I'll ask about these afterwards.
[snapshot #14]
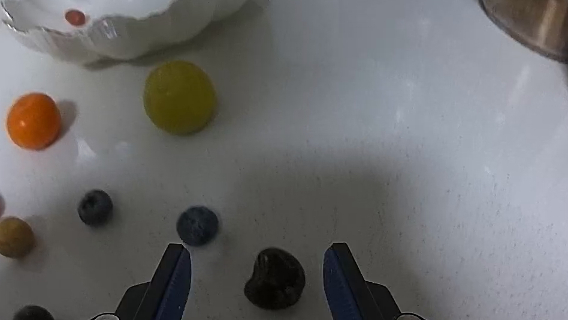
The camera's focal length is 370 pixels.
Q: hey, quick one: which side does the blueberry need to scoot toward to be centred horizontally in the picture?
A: right
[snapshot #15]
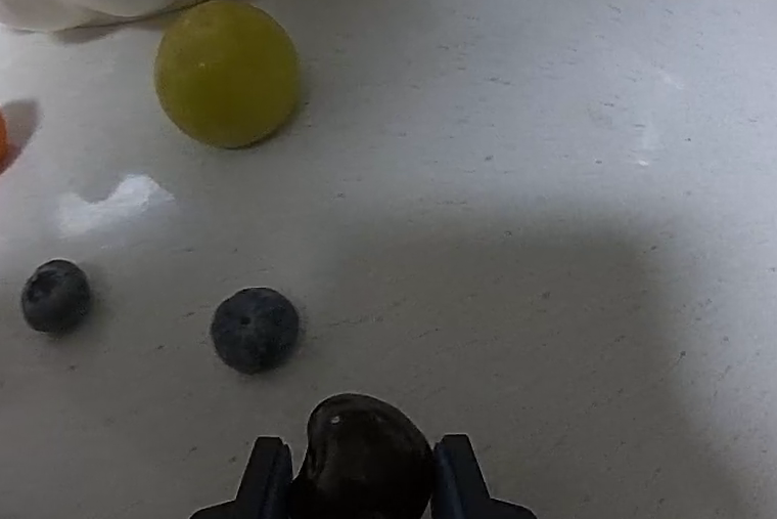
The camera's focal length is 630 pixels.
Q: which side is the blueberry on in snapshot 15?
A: left
